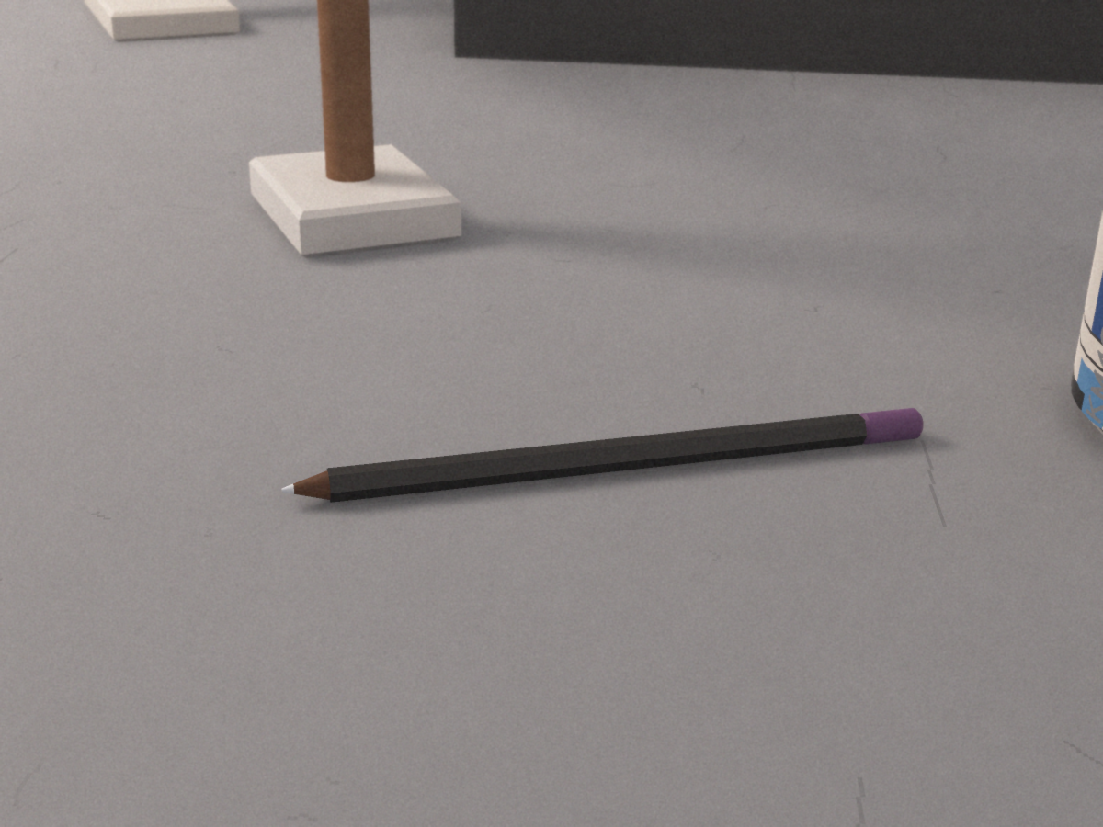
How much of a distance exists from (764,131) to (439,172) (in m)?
0.144

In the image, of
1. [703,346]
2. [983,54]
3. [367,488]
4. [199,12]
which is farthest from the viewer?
[199,12]

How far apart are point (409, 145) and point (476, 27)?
16.6cm

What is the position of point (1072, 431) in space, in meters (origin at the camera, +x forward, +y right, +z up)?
(0.344, 0.123, -0.004)

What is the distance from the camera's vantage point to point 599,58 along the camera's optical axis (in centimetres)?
70.6

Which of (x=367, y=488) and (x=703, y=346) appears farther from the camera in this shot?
(x=703, y=346)

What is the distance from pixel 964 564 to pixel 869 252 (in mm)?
190

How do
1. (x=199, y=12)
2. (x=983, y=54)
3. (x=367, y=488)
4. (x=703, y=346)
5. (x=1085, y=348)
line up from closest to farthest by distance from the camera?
(x=367, y=488)
(x=1085, y=348)
(x=703, y=346)
(x=983, y=54)
(x=199, y=12)

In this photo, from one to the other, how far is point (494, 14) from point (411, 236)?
28.5 cm

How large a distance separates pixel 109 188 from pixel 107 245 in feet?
0.205

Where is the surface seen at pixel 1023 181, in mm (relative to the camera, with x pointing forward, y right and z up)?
(534, 174, 85)

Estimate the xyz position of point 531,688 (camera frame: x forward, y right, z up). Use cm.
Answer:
(24.9, -0.3, -4.7)

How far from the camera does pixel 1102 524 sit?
303 millimetres

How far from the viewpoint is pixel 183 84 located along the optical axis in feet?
2.137

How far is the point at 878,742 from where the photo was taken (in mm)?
237

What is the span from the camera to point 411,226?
45.3 cm

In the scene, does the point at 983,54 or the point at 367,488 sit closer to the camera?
the point at 367,488

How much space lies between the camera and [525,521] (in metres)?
0.301

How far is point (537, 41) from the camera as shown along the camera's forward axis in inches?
27.79

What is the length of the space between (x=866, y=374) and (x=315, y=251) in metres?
0.173

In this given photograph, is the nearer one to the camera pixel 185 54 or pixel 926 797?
pixel 926 797

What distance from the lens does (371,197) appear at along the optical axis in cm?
45.3

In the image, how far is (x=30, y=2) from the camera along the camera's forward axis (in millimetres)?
832
